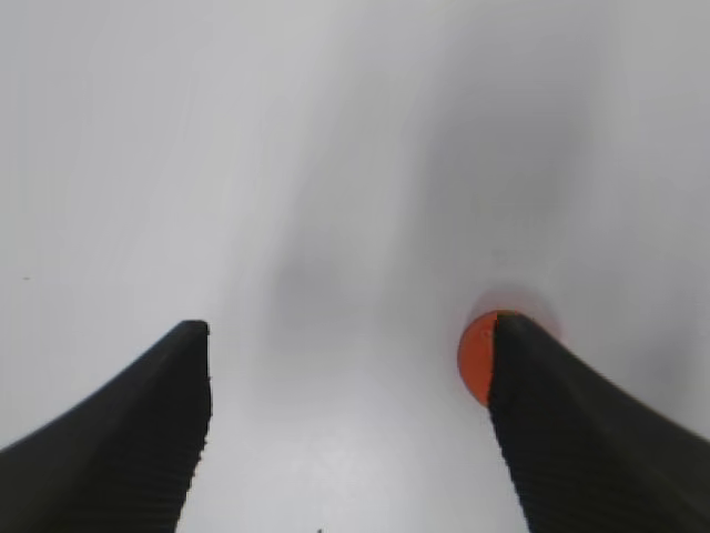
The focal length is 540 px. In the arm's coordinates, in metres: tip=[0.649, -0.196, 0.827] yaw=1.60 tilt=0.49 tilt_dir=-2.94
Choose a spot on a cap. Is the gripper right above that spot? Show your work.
Cap: at (476, 355)
Where the gripper would land: (364, 334)
Error right in the image ≈ 0.035 m
Error up in the image ≈ -0.006 m
Image right, in the arm's axes = (cos(yaw), sin(yaw)) = (cos(1.60), sin(1.60)) = (-0.029, 1.000)
Image up, in the arm's axes = (-sin(yaw), cos(yaw)) = (-1.000, -0.029)
Move = error right × image right + error up × image up = 0.035 × (-0.029, 1.000) + (-0.006) × (-1.000, -0.029) = (0.005, 0.035) m
New position = tip + move = (0.649, -0.196) + (0.005, 0.035) = (0.654, -0.161) m
Distance to move = √(0.005² + 0.035²) = 0.035 m
Lined up (within 0.02 m)? 0.035 ≥ 0.02, so no
